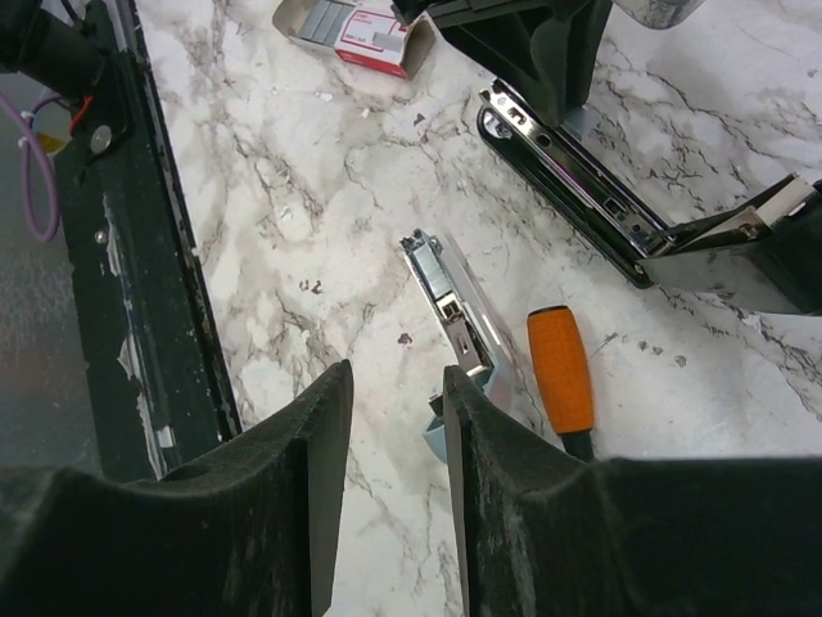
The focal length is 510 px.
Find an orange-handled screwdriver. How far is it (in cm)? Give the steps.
Position in the image: (558, 352)
Edges: (539, 390), (589, 380)
Span in pixels = √((589 − 539)² + (390 − 380)²) = 51 px
True span ≈ 2.5 cm
Depth = focal length × true span / span in pixels = 510 × 2.5 / 51 = 25.0 cm
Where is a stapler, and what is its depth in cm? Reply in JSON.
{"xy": [754, 253], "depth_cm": 12.2}
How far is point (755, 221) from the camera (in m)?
0.122
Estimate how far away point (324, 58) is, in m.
0.394
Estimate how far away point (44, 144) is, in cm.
53.5
